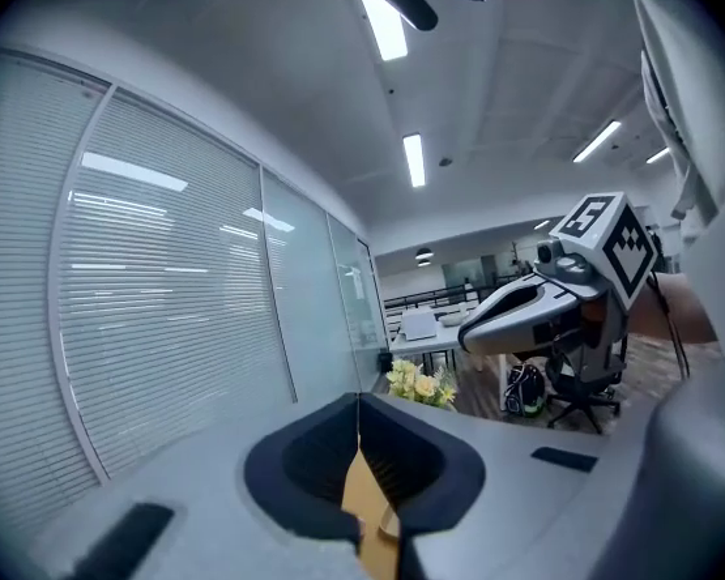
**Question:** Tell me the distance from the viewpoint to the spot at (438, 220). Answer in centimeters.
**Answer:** 380.2

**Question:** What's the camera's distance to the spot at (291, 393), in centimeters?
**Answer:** 111.4

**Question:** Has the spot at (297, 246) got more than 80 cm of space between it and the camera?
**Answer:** yes

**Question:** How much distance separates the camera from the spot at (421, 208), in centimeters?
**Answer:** 381.6

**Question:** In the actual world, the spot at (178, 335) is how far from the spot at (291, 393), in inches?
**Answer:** 30.5

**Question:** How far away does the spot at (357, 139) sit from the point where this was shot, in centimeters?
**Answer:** 224.9

